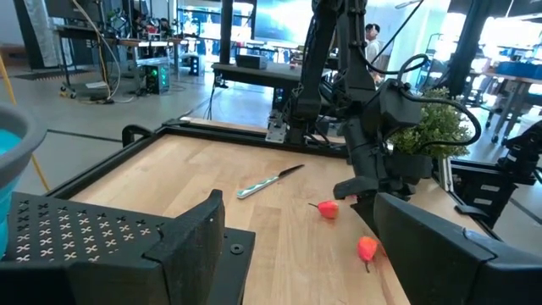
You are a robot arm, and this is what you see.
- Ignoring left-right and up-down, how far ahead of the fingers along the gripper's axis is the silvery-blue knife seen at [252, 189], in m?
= 0.376
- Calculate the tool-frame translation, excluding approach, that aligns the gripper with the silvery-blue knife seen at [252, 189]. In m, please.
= left by 0.051, down by 0.186
